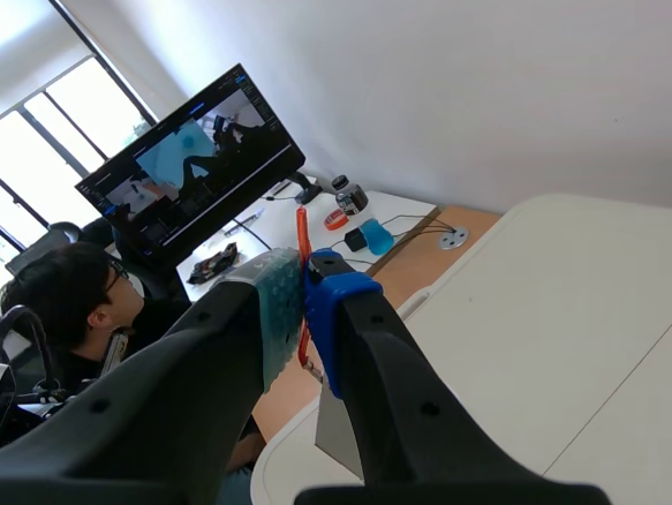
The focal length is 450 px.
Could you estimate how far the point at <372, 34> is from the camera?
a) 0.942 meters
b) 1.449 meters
a) 0.942 meters
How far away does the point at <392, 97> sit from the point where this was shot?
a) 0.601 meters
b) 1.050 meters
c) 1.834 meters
b) 1.050 meters
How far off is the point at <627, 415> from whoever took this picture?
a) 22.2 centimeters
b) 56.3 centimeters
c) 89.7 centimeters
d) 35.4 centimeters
d) 35.4 centimeters
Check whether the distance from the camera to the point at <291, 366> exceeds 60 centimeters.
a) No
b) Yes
b) Yes
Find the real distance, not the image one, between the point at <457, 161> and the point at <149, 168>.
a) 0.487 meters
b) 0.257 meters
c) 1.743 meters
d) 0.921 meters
d) 0.921 meters
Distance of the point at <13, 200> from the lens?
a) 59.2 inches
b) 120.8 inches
b) 120.8 inches
